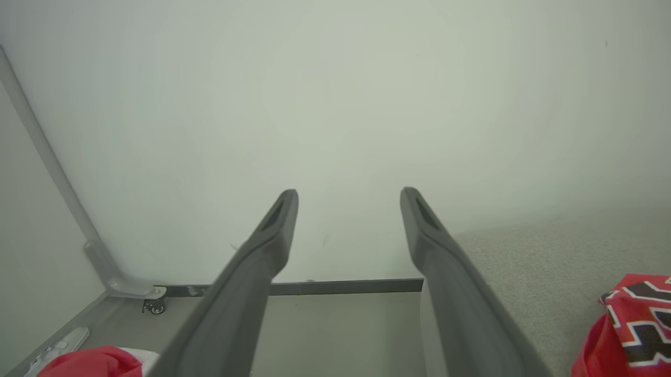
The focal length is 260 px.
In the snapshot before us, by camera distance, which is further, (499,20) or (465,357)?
(499,20)

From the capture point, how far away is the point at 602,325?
203 mm

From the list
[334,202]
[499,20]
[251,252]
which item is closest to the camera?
[251,252]

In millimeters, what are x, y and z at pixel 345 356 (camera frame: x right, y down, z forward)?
(24, 375, 571)

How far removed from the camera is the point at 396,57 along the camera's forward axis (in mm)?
466

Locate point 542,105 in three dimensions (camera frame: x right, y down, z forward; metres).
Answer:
(0.381, -0.151, 0.466)

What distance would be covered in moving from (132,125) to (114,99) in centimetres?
6.6

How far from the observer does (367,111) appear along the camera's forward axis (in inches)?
20.24

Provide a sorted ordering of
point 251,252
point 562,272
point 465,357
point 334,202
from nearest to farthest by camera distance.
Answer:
point 465,357 < point 251,252 < point 562,272 < point 334,202

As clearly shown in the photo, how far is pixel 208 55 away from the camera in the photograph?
1.660ft

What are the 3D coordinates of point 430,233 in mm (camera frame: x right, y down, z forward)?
(30, 14, 81)

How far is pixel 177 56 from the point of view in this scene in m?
0.513

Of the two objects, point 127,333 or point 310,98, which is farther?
point 127,333

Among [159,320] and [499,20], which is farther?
[159,320]

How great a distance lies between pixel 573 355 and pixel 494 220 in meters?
0.422

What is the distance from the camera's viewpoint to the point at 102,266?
29.46 inches

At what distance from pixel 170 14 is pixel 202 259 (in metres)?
0.601

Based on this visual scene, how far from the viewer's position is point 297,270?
0.721 metres

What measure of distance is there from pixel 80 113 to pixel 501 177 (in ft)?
3.160

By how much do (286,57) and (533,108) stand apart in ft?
1.543

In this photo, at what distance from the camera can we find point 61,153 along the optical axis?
645 mm

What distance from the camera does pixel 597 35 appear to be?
40.7 cm

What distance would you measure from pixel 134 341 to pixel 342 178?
0.712m
